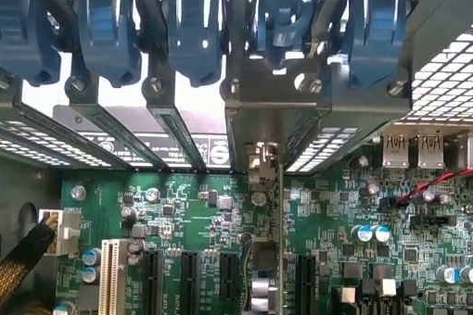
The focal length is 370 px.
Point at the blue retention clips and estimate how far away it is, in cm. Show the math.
Position in the image: (201, 32)
Edges: (169, 39), (218, 37)
Size in the image = √((218 − 169)² + (39 − 37)²) = 49 px
True size ≈ 1.1 cm
Depth = focal length × true size / size in the image = 370 × 1.1 / 49 = 8.3 cm
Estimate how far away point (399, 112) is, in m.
0.093
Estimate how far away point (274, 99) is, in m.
0.094
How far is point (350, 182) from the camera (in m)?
0.201
